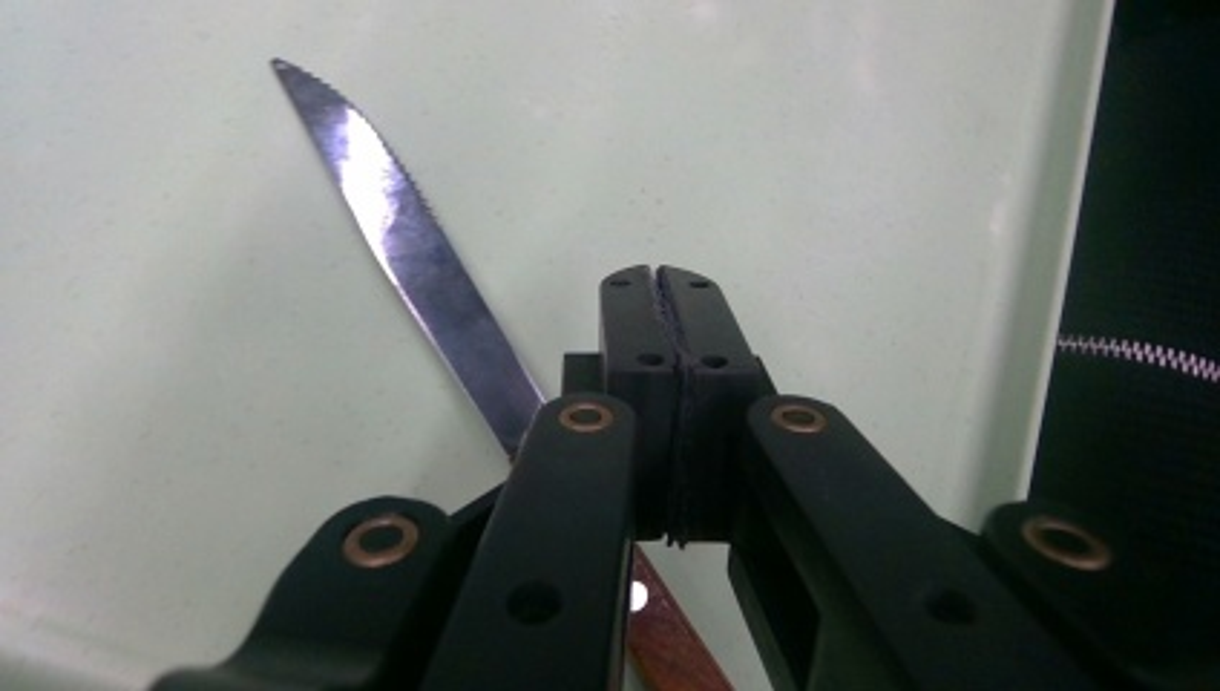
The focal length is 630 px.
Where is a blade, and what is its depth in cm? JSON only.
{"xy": [412, 251], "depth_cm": 14.3}
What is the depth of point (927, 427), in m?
0.156
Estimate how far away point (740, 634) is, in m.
0.136
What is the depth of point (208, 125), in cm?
14.0
